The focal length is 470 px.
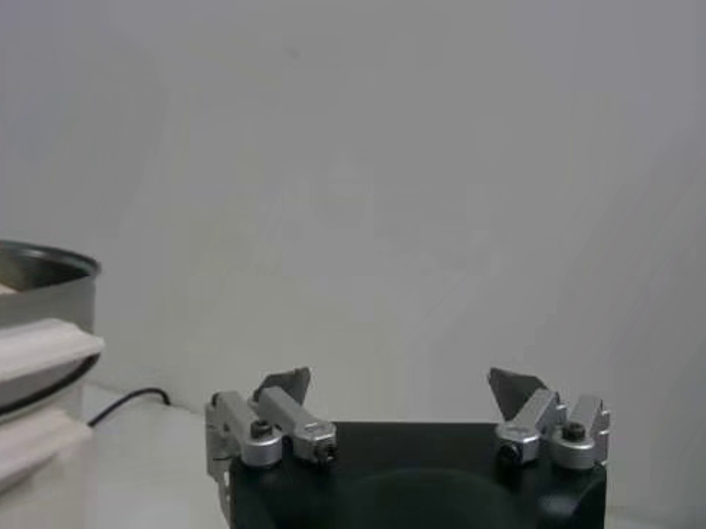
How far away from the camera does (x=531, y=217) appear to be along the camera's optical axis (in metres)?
0.473

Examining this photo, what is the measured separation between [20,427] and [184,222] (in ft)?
1.176

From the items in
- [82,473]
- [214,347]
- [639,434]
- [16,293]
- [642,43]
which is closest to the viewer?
[16,293]

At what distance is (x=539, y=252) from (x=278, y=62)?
36.6cm

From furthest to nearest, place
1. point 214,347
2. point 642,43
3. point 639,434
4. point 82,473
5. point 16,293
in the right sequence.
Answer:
point 214,347, point 639,434, point 642,43, point 82,473, point 16,293

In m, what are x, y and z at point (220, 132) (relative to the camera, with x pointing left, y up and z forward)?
(0.161, 0.161, 0.587)

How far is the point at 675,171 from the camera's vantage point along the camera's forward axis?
42.6 centimetres

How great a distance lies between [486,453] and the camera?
0.490 feet

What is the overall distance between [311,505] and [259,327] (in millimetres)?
479

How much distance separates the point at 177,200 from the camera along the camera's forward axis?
0.615m

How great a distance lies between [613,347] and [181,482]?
460 millimetres

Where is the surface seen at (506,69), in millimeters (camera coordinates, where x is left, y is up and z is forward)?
(-155, 196, 465)

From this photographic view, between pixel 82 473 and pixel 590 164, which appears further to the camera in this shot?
pixel 590 164

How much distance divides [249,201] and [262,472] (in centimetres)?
47.5

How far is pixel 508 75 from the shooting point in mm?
466

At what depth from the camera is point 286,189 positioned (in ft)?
1.854

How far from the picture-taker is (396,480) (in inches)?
5.30

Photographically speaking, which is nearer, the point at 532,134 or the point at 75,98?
the point at 532,134

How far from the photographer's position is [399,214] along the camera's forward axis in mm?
519

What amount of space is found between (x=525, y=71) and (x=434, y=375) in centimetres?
33.4

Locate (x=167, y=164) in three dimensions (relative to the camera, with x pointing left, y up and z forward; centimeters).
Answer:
(23.6, 12.8, 61.4)

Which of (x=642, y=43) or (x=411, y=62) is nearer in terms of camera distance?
(x=642, y=43)

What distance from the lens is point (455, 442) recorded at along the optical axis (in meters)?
0.155
